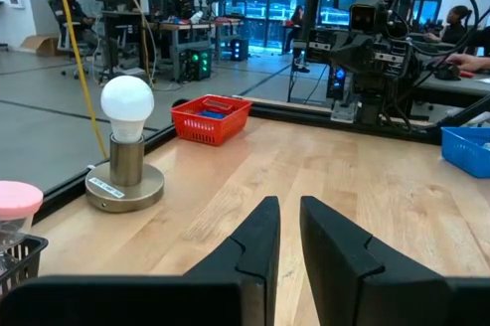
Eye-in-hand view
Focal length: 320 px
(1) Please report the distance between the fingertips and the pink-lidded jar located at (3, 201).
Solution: 214 millimeters
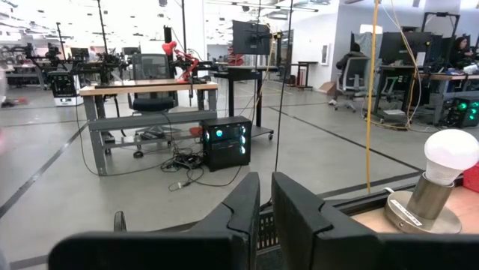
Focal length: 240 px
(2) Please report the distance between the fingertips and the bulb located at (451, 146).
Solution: 334 millimeters
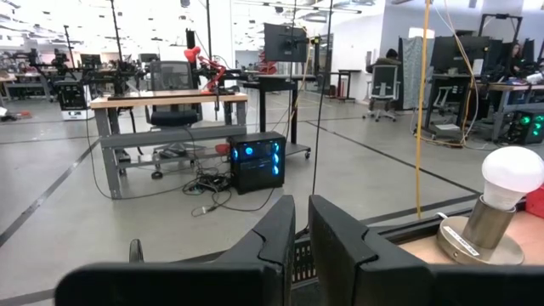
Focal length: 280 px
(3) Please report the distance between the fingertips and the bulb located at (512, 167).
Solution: 334 millimeters
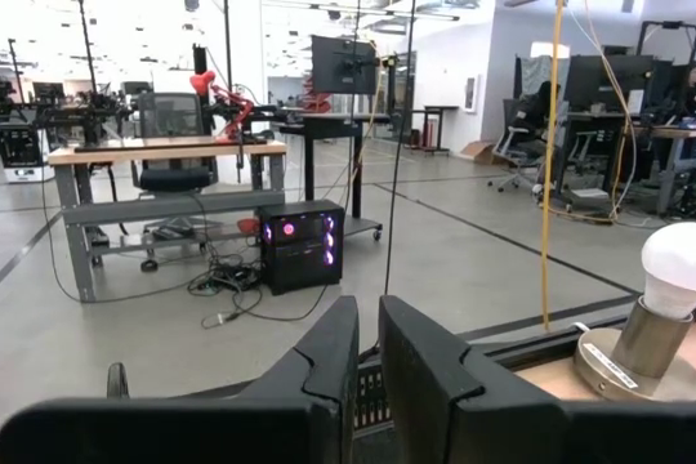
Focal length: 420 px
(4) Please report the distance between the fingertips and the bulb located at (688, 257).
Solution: 333 millimeters
